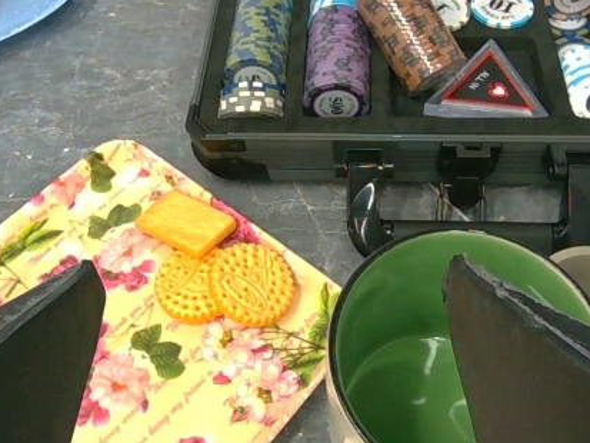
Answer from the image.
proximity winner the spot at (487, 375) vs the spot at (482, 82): the spot at (487, 375)
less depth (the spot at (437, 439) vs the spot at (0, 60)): the spot at (437, 439)
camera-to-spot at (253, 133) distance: 35.8 cm
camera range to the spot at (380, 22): 36.9 cm
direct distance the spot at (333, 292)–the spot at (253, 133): 10.2 cm
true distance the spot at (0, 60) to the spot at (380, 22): 30.9 cm
